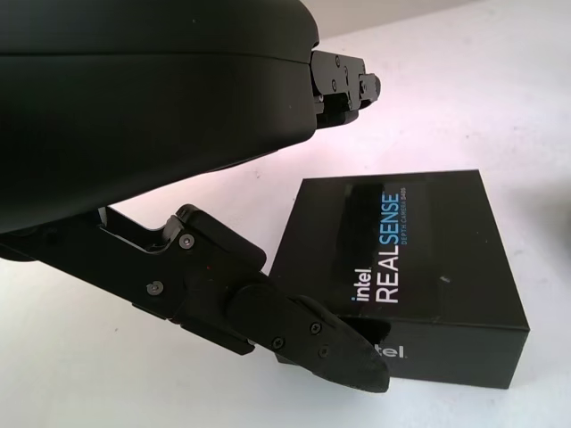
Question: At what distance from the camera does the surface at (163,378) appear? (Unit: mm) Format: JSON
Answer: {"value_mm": 182}

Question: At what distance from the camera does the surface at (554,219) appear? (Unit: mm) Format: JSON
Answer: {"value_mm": 194}

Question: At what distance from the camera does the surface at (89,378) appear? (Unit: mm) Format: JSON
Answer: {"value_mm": 193}

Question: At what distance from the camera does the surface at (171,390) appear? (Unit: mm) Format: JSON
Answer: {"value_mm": 176}

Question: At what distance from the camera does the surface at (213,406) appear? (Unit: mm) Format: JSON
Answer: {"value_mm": 166}

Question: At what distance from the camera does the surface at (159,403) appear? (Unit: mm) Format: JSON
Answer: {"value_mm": 173}

